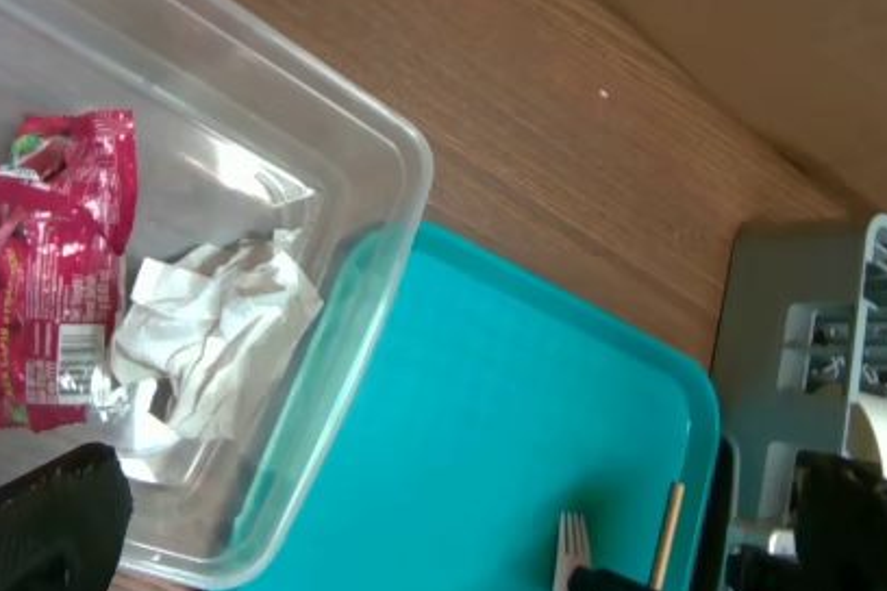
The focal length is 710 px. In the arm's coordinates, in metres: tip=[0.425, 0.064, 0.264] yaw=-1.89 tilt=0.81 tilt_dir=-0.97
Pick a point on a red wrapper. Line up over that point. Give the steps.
Red wrapper: at (40, 305)
Going straight down, the gripper lands at: (154, 384)
Offset right in the image ≈ -0.045 m
Offset up in the image ≈ 0.031 m
Image right, in the arm's axes = (cos(yaw), sin(yaw)) = (cos(-1.89), sin(-1.89)) = (-0.314, -0.949)
Image up, in the arm's axes = (-sin(yaw), cos(yaw)) = (0.949, -0.314)
Move = offset right × image right + offset up × image up = -0.045 × (-0.314, -0.949) + 0.031 × (0.949, -0.314) = (0.044, 0.033) m
New position = tip + move = (0.425, 0.064) + (0.044, 0.033) = (0.469, 0.097) m
Distance to move = √(0.044² + 0.033²) = 0.055 m
Lined up already (within 0.02 m)? 0.055 ≥ 0.02, so no
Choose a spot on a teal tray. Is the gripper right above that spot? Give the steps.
Teal tray: at (533, 413)
Going straight down, the gripper lands at: (154, 384)
Offset right in the image ≈ 0.220 m
Offset up in the image ≈ -0.024 m
Image right, in the arm's axes = (cos(yaw), sin(yaw)) = (cos(-1.89), sin(-1.89)) = (-0.314, -0.949)
Image up, in the arm's axes = (-sin(yaw), cos(yaw)) = (0.949, -0.314)
Move = offset right × image right + offset up × image up = 0.220 × (-0.314, -0.949) + (-0.024) × (0.949, -0.314) = (-0.092, -0.201) m
New position = tip + move = (0.425, 0.064) + (-0.092, -0.201) = (0.333, -0.137) m
Distance to move = √((-0.092)² + (-0.201)²) = 0.221 m
Lined up (within 0.02 m)? 0.221 ≥ 0.02, so no
